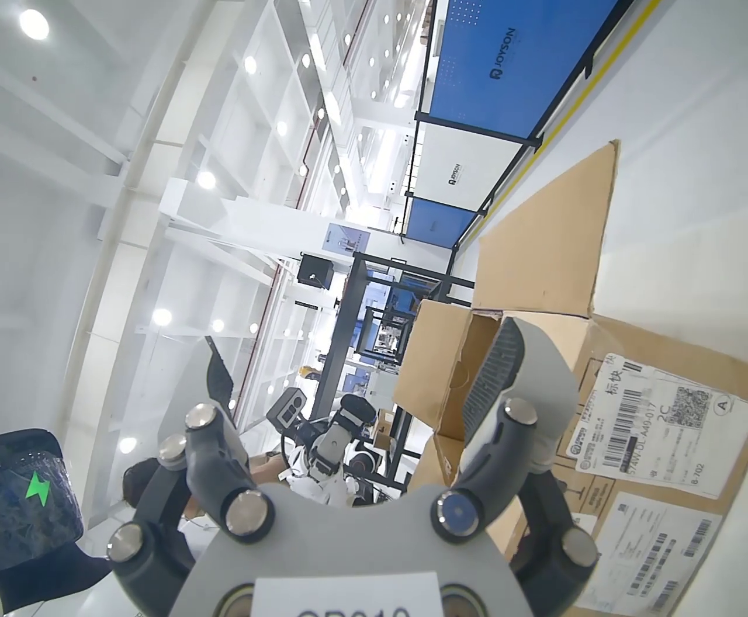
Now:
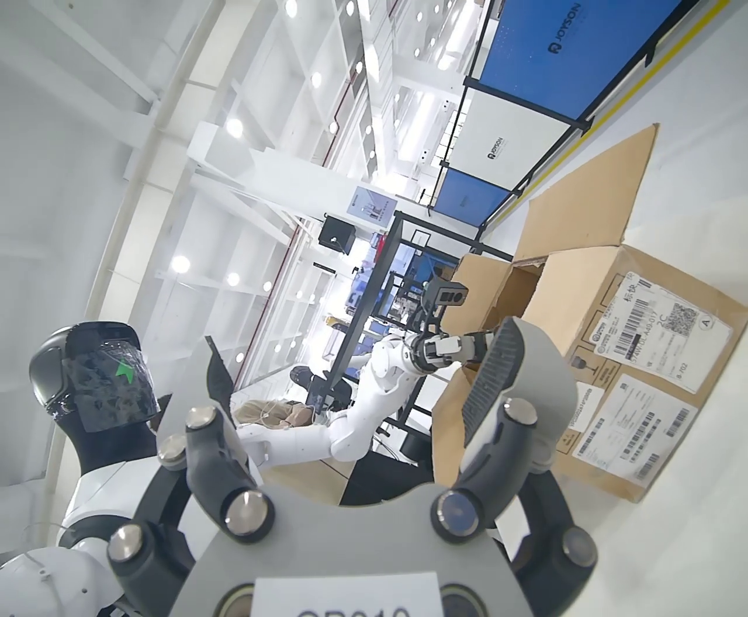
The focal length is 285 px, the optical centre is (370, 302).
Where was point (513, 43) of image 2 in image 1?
[459, 75]
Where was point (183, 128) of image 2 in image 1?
[154, 186]
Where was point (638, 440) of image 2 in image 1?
[649, 569]
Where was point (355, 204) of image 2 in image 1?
[329, 240]
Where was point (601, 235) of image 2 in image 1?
[562, 296]
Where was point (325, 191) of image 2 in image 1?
[298, 232]
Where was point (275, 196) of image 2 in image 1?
[250, 242]
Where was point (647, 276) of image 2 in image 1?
[634, 356]
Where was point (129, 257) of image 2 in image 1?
[102, 321]
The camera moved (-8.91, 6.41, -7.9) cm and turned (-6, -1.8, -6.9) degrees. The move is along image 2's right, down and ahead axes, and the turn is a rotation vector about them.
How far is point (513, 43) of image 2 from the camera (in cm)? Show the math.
Same point in image 1: (459, 75)
Lens distortion: too large to triangulate
Depth ~ 178.2 cm
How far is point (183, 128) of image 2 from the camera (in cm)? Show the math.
Same point in image 1: (154, 186)
Lens distortion: too large to triangulate
Depth ~ 345.9 cm
